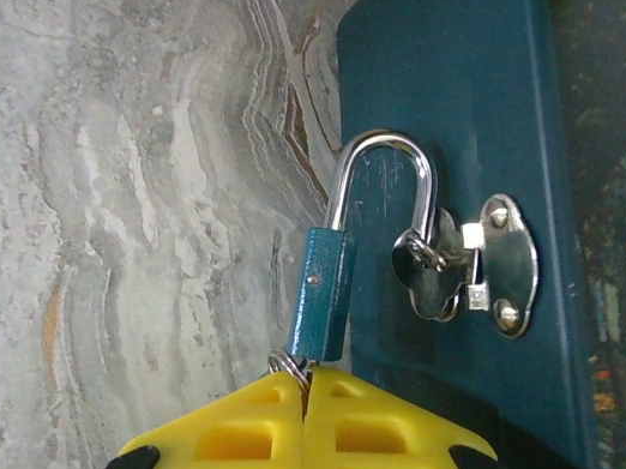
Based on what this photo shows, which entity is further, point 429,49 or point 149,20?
point 149,20

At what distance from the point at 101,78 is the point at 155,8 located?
0.99 inches

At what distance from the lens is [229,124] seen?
0.419ft

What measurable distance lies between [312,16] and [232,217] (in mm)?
68

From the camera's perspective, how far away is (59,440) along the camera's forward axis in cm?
10.5

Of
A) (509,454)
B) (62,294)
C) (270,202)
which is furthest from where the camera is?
(270,202)

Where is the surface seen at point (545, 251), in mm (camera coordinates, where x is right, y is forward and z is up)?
(33, 68, -2)

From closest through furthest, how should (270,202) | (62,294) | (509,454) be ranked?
(509,454)
(62,294)
(270,202)

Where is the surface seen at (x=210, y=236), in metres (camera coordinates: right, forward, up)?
(-0.027, 0.123, -0.001)

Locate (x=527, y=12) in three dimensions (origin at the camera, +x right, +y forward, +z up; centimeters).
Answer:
(3.2, 7.0, 3.3)

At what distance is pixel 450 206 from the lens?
0.086 metres

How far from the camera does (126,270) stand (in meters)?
0.114

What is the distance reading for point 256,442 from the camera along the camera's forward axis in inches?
2.90

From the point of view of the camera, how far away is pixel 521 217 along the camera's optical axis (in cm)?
7.0

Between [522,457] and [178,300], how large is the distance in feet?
0.268

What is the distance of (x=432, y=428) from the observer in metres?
0.070

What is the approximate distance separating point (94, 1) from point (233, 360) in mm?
100

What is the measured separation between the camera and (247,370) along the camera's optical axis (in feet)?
0.403

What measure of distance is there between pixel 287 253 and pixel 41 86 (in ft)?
0.246

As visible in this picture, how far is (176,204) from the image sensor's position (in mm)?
120

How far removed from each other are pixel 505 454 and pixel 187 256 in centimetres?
8.2

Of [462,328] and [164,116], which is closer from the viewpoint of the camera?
[462,328]

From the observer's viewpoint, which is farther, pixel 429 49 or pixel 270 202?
pixel 270 202
